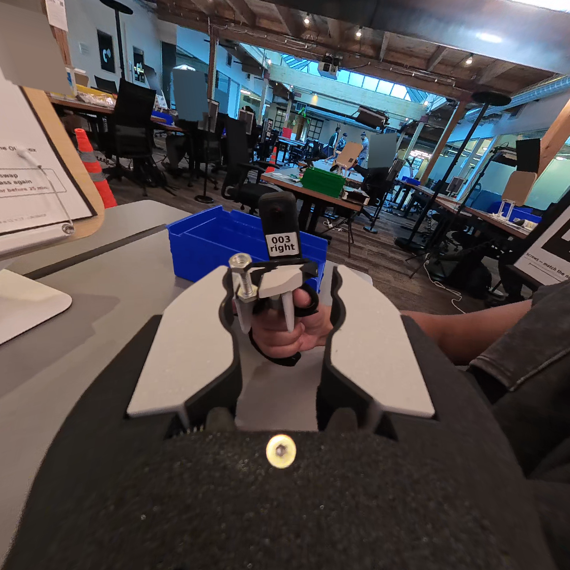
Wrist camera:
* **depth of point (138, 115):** 242.0 cm
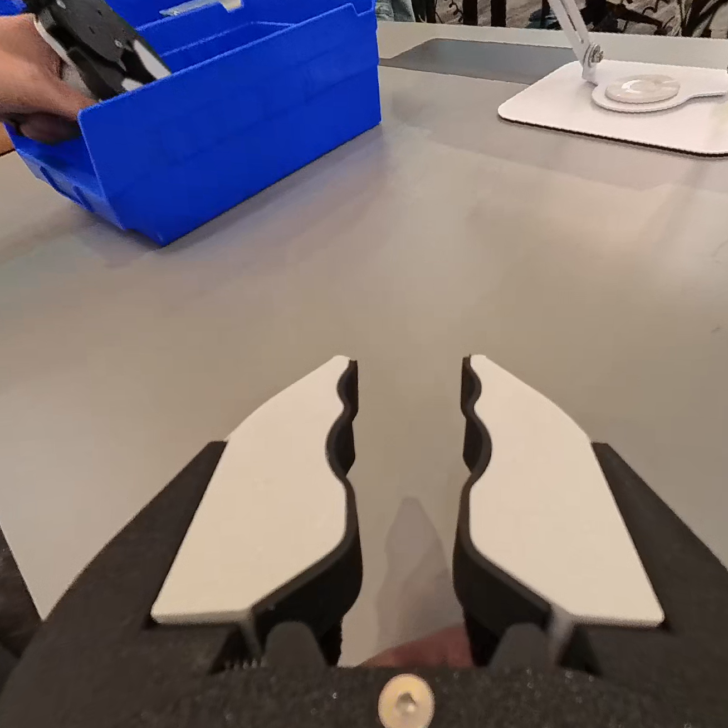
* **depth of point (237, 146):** 39.6 cm
